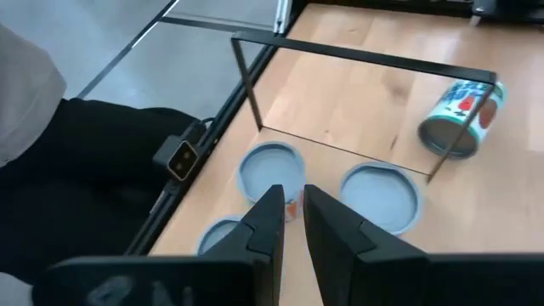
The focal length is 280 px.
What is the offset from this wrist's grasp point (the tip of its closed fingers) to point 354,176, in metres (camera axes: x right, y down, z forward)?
(0.064, 0.003, 0.132)

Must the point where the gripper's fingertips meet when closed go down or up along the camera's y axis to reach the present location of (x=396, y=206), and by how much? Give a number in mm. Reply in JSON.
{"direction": "down", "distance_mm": 26}

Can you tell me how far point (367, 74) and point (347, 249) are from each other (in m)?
0.420

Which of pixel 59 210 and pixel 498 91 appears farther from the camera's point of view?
pixel 59 210

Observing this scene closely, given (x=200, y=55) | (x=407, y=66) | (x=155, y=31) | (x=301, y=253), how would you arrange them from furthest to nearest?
(x=155, y=31)
(x=200, y=55)
(x=301, y=253)
(x=407, y=66)

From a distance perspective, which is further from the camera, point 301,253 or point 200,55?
point 200,55

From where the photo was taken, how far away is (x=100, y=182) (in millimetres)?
622

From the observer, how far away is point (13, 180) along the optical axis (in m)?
0.554

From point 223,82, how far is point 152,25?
107.8 cm

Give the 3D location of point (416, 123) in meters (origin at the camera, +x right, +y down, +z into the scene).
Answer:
(0.198, -0.038, 0.371)

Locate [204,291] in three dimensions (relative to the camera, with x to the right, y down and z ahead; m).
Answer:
(-0.008, 0.017, 0.034)

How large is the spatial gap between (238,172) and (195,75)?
1.712 metres

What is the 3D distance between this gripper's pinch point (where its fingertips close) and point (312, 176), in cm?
20.0

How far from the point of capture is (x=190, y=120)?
2.204 feet

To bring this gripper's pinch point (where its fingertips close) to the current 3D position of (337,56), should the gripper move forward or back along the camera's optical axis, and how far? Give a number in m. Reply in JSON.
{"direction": "forward", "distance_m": 0.099}

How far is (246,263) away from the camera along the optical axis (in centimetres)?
3.3

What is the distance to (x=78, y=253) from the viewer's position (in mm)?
508

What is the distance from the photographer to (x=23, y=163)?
0.563 meters

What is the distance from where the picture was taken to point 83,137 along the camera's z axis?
23.88 inches

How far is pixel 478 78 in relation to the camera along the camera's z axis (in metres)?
0.173

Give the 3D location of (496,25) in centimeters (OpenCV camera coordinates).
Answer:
(36.8, -20.6, 43.9)

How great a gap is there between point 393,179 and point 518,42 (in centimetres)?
37.8

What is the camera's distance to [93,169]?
1.988 feet

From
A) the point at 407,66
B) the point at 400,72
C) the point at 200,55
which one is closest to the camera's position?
the point at 407,66

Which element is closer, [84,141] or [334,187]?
[334,187]

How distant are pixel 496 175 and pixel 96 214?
25.85 inches

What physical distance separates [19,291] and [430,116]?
1.722 meters
